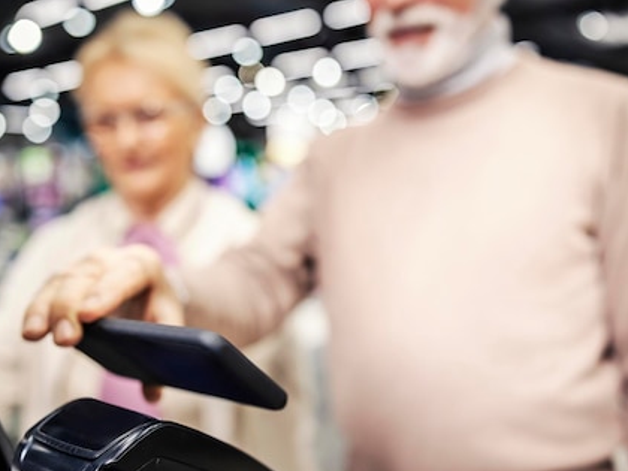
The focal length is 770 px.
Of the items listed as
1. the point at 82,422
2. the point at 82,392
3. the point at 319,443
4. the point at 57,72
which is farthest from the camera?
the point at 57,72

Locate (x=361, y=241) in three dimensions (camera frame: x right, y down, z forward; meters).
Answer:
(0.07, 0.01, 1.19)

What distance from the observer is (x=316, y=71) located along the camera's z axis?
1607 cm

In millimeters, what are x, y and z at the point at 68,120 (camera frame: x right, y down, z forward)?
(-5963, -2792, 18768)

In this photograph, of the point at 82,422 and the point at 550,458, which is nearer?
the point at 82,422

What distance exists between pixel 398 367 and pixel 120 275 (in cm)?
53

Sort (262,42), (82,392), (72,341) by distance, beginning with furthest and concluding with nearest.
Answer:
1. (262,42)
2. (82,392)
3. (72,341)

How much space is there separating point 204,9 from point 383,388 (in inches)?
440

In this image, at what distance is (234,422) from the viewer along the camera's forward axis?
3.74ft

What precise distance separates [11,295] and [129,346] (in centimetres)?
67

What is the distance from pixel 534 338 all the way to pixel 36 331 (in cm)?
69

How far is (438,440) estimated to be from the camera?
1.10m

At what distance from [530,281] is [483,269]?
2.6 inches

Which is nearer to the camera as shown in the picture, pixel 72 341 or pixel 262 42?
pixel 72 341

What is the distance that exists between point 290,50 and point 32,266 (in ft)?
44.8

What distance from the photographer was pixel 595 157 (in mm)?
1086

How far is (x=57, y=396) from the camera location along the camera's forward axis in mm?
984

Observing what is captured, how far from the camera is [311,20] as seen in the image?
11.9 meters

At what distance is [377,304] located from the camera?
1.15 meters

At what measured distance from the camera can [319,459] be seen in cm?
261

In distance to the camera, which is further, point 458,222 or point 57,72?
point 57,72

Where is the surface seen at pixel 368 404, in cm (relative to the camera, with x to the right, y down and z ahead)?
(8, 26, 117)

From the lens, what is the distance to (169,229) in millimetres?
1405
